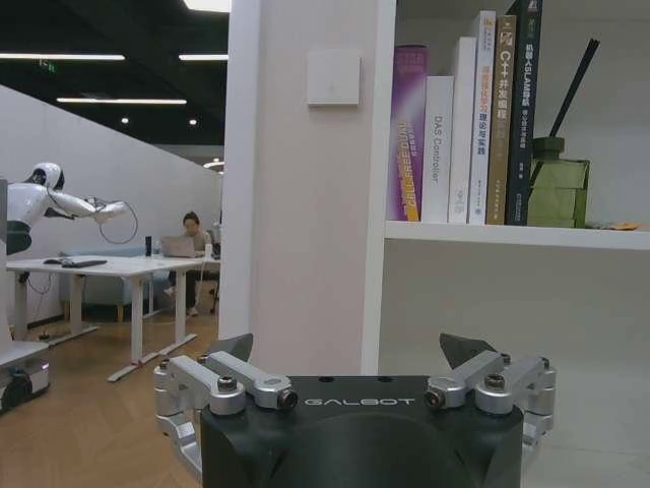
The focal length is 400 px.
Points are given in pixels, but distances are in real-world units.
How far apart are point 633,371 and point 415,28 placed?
0.63 meters

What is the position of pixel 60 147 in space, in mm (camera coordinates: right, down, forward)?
(-2490, -956, 3781)

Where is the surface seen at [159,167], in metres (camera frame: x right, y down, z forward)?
(-2.169, -1.083, 5.312)

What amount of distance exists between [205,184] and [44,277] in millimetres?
2864

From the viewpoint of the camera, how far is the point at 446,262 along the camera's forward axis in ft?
2.08

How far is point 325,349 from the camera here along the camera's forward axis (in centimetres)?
66.7

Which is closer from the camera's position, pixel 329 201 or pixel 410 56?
pixel 410 56

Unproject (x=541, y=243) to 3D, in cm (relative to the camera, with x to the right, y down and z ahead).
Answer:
(21.6, -0.5, 39.3)

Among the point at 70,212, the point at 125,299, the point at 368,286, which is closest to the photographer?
the point at 368,286

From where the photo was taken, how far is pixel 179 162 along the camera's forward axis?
564.7cm

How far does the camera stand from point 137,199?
15.852 feet

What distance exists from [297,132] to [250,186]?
0.384ft

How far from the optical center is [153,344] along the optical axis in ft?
10.86

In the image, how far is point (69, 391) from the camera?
235.9 cm

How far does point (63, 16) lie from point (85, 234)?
9.831 feet

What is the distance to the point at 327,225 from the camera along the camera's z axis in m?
0.66

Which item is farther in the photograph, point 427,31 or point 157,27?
point 157,27

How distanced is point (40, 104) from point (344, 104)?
158.65 inches

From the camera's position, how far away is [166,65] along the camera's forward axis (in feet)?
17.86

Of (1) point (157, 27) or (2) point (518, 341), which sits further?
(1) point (157, 27)

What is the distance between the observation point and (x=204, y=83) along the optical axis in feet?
19.26

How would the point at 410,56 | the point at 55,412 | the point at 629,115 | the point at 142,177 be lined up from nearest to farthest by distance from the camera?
the point at 410,56
the point at 629,115
the point at 55,412
the point at 142,177

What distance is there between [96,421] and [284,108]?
82.43 inches
